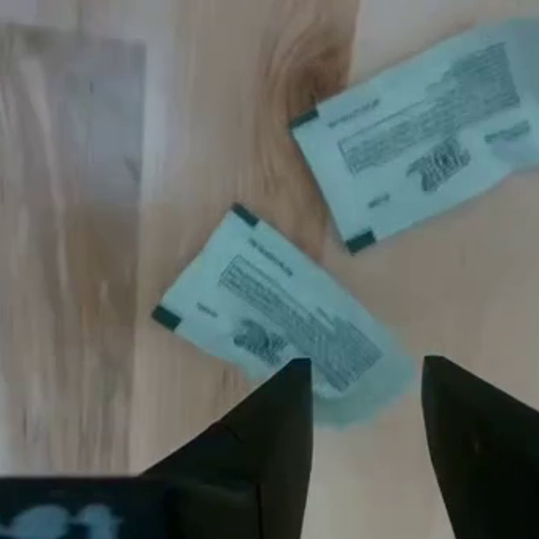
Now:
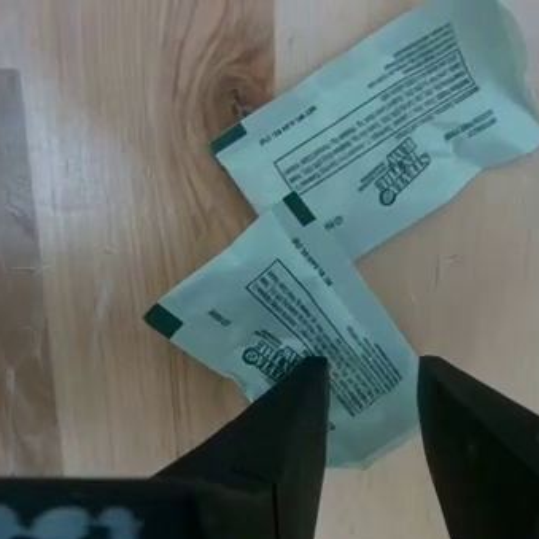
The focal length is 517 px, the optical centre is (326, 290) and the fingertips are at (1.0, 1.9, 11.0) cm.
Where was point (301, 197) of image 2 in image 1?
[356, 175]
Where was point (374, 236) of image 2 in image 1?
[413, 215]
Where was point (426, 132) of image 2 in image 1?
[469, 132]
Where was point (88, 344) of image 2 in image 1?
[167, 274]
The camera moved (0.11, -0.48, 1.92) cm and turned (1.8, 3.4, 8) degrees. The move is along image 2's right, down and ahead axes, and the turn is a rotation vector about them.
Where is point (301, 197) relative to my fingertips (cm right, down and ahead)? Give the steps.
Match in image 1: (356, 175)
Lens distortion: small
Without the rotation = (356, 175) rotated by (-1.8, -3.4, -8) degrees = (310, 191)
Shift in x = 310 − 301 = 9 px, too small to triangulate
Depth ≈ 9.3 cm
Right of the camera = (x − centre x) × depth ÷ focal length = (301 − 326) × 9.3 ÷ 517 = -0.4 cm
Down from the camera = (y − centre y) × depth ÷ focal length = (197 − 290) × 9.3 ÷ 517 = -1.7 cm
From the fingertips = (right, down, depth) − fingertips = (-0.4, -1.7, 9.3) − (1.0, 1.9, 11.0) = (-1.4, -3.6, -1.7) cm
Would the fingertips close on that exact spot? no
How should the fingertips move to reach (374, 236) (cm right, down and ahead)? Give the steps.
Match in image 1: (413, 215)
Lens distortion: small
Without the rotation = (413, 215) rotated by (-1.8, -3.4, -8) degrees = (372, 223)
Shift in y = 223 − 236 = -13 px
Pixels from centre = 223 − 290 = -67 px
Depth = (focal length × move down − pixels from centre × move ahead) ÷ shift = (517 × (-0.48) − (-67) × 1.92) ÷ (-13) = (-248.16 − (-128.64)) ÷ (-13) = -119.52 ÷ (-13) = 9.2 cm
Right of the camera = (x − centre x) × depth ÷ focal length = (374 − 326) × 9.2 ÷ 517 = 0.9 cm
Down from the camera = (y − centre y) × depth ÷ focal length = (236 − 290) × 9.2 ÷ 517 = -1.0 cm
From the fingertips = (right, down, depth) − fingertips = (0.9, -1.0, 9.2) − (1.0, 1.9, 11.0) = (-0.1, -2.9, -1.8) cm
Would the fingertips close on that exact spot? no
